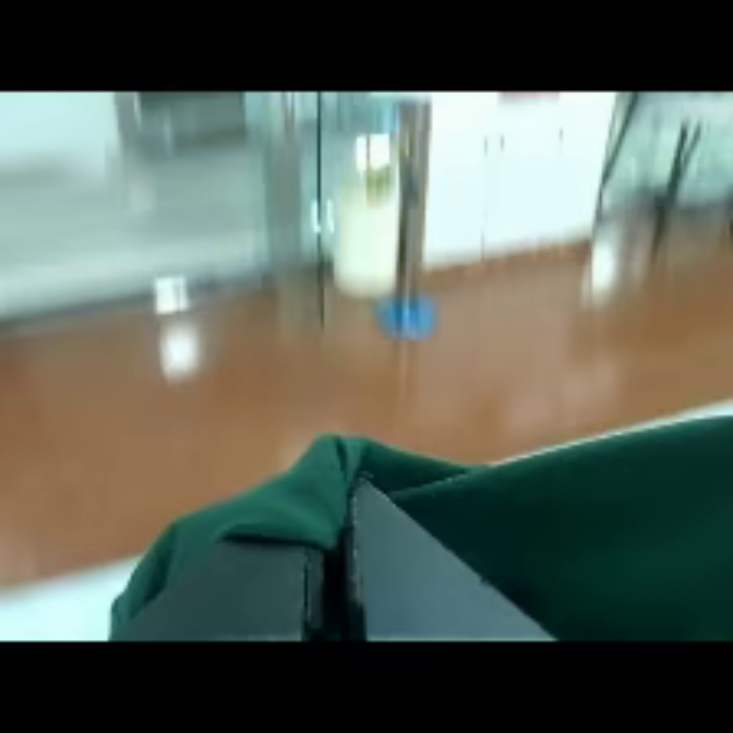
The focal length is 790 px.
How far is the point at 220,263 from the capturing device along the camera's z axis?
1.532m
